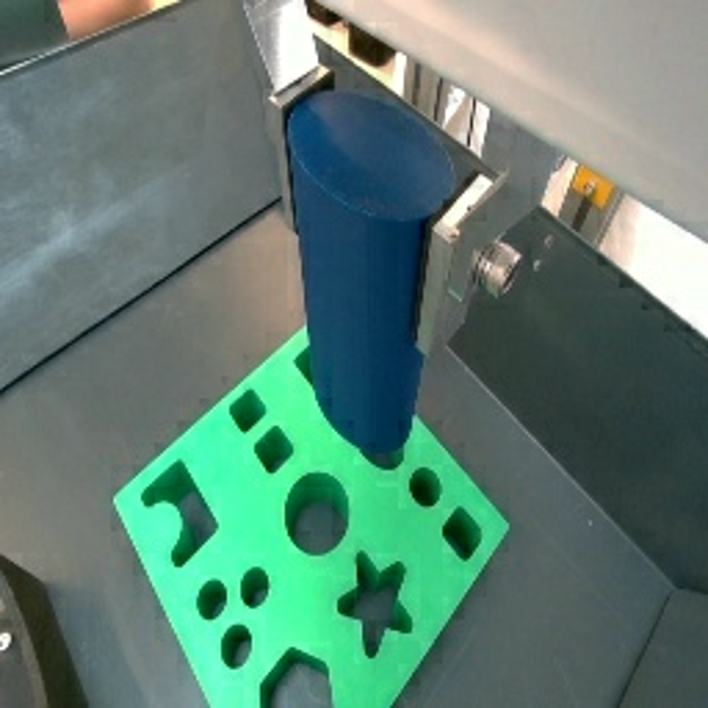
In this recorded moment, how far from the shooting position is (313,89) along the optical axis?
13.7 centimetres

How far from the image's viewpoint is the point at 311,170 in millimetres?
117

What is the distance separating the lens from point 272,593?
0.318m

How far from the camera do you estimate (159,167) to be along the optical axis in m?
0.514

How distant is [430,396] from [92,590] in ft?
1.107

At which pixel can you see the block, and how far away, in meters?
(289, 526), 0.370 meters

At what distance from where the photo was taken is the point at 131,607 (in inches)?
14.03

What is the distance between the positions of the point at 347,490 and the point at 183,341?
240 millimetres

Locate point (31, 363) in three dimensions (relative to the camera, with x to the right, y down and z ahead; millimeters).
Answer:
(-335, 8, 456)

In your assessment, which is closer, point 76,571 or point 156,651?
point 156,651

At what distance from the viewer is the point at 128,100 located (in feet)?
1.618

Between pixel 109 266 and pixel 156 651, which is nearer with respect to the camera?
pixel 156 651

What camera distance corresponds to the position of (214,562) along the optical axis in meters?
0.326

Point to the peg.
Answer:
[360, 333]

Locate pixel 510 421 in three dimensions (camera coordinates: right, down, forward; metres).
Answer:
(0.170, 0.053, 0.445)

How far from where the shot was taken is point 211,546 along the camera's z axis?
0.332m

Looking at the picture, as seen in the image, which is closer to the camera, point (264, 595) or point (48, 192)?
point (264, 595)

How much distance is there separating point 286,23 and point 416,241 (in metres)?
0.065

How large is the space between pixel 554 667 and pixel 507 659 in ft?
0.124
